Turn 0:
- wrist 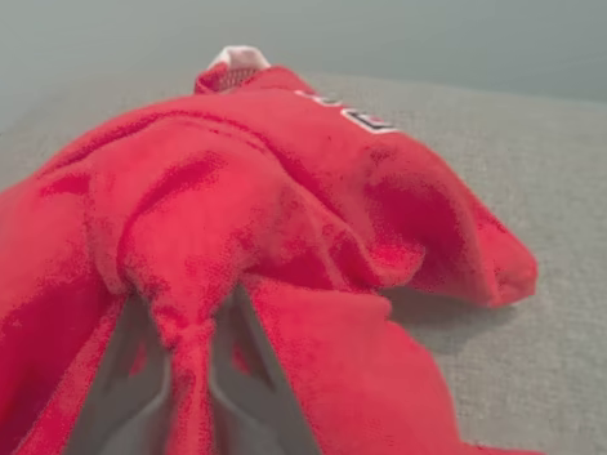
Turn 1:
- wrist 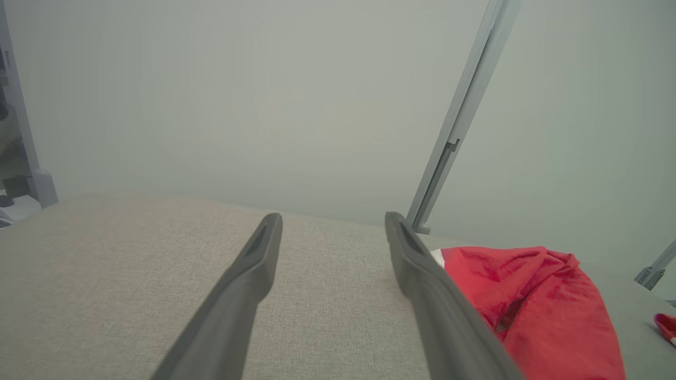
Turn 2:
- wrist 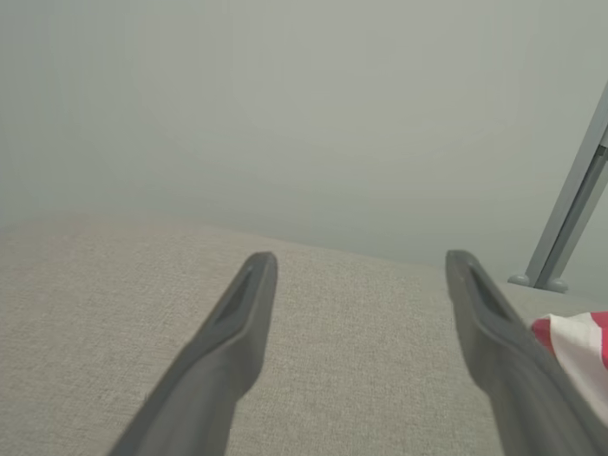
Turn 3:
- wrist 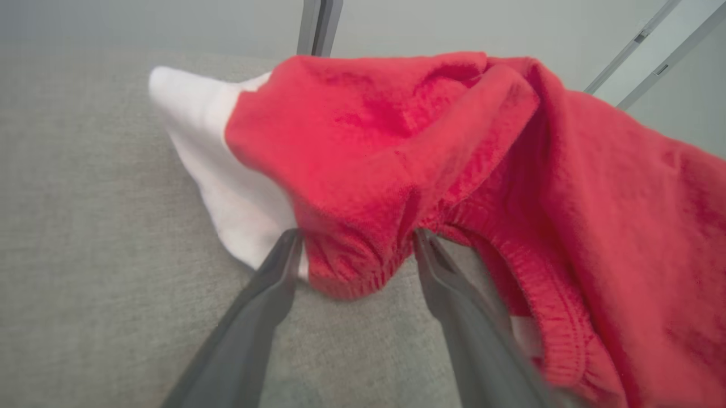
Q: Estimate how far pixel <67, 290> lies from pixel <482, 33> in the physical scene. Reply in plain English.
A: Roughly 79.6 centimetres.
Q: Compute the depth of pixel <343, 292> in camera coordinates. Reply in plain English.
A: About 10.7 centimetres from the camera.
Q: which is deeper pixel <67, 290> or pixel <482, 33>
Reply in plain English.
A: That's pixel <482, 33>.
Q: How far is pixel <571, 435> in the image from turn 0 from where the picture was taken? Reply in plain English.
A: It's 20.2 centimetres away.
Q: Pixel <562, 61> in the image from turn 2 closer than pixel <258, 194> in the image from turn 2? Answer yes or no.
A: yes
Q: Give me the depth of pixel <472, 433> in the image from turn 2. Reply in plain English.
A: 25.2 centimetres from the camera.
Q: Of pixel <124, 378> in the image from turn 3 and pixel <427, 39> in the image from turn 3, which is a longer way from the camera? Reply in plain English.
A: Pixel <427, 39> in the image from turn 3 lies farther out.
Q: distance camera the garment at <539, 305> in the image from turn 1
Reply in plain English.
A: Maybe 22.8 centimetres.
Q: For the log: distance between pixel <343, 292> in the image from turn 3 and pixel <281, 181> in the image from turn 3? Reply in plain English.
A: The distance is about 5.0 centimetres.
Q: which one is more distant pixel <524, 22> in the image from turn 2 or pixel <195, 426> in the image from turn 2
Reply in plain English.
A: Pixel <524, 22> in the image from turn 2 is further away.
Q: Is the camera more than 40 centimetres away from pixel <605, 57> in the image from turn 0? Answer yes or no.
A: yes
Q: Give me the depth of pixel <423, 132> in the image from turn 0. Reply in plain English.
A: Pixel <423, 132> in the image from turn 0 sits about 29.8 centimetres away.
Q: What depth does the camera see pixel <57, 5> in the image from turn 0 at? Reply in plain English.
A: Somewhere near 58.0 centimetres.
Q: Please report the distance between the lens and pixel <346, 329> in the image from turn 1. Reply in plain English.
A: It's roughly 23.9 centimetres from the lens.
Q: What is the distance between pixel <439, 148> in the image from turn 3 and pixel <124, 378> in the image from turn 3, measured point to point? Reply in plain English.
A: Straight line: 11.7 centimetres.
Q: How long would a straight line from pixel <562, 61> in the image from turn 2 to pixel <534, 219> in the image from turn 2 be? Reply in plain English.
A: Around 25.6 centimetres, point to point.
